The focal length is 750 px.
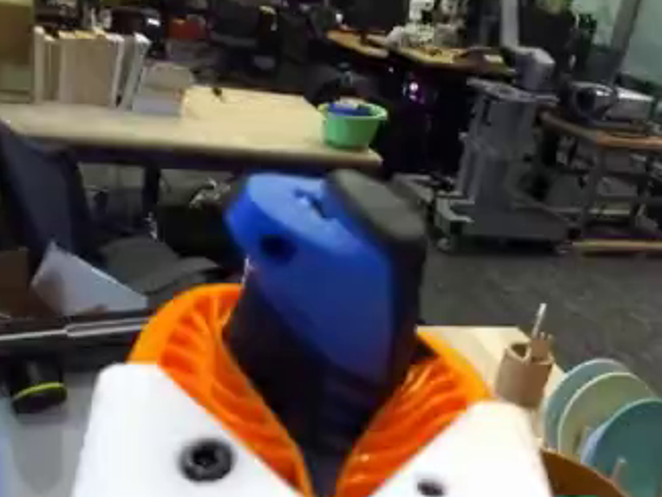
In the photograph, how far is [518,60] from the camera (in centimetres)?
448.7

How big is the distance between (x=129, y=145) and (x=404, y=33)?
10.448 feet

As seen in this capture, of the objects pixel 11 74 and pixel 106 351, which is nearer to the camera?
pixel 106 351

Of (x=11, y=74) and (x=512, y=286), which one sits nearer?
(x=11, y=74)

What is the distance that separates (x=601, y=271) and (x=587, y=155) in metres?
1.320

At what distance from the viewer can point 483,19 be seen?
16.379 ft

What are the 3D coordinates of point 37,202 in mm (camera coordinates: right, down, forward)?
(-574, -90, 1446)

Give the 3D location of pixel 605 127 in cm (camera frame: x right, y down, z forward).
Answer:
(168.3, -74.3, 462.6)

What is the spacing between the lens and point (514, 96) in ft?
14.320

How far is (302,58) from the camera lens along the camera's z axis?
5143 mm

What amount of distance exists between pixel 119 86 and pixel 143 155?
1.202 ft

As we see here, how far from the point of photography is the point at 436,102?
16.454 ft

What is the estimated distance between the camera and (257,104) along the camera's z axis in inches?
113.01

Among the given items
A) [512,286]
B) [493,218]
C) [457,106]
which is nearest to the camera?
[512,286]

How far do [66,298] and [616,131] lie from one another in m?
4.193

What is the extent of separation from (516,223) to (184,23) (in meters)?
2.450

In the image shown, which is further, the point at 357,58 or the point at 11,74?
the point at 357,58

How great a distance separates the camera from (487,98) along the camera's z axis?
4.474 m

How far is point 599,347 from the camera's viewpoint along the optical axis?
3.332m

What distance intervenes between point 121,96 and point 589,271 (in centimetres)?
289.8

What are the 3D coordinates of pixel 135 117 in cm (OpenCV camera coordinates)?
(-62.8, -42.2, 238.8)

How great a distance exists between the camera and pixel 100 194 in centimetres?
345.2

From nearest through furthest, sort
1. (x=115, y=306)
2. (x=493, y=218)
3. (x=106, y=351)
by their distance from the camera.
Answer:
(x=106, y=351) → (x=115, y=306) → (x=493, y=218)
